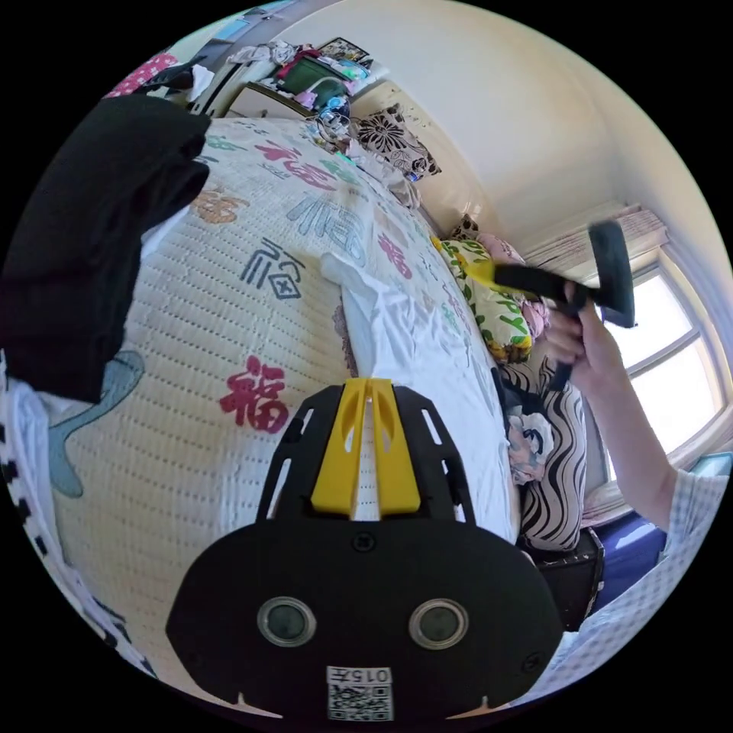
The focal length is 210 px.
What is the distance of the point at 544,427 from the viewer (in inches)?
32.19

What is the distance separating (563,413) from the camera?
0.912 metres

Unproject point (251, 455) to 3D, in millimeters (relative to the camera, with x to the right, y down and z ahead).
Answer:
(-91, 61, 140)

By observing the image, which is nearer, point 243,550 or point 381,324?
point 243,550

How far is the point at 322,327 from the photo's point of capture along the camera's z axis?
0.247m

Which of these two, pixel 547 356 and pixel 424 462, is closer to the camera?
pixel 424 462

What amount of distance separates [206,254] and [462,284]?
5.071 feet

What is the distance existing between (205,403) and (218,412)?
0.012m

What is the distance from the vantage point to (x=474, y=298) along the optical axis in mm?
1359

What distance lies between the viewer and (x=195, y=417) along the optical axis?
11.8cm

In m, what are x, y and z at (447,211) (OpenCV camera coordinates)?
(0.757, -1.651, 1.725)

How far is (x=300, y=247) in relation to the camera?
0.258 m

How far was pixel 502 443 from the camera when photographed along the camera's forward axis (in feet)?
2.262

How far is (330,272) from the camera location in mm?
287

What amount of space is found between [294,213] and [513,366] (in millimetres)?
1644

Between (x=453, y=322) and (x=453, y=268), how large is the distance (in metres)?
0.903

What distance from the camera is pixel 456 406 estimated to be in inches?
17.86

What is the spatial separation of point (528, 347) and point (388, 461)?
1.677m

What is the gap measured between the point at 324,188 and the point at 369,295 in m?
0.352

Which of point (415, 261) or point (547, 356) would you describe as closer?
point (415, 261)

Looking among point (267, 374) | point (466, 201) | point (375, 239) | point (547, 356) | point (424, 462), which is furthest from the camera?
point (466, 201)

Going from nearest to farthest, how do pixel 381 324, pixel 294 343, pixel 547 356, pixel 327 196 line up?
pixel 294 343
pixel 381 324
pixel 327 196
pixel 547 356

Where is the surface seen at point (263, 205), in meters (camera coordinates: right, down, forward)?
(-0.157, -0.244, 0.228)
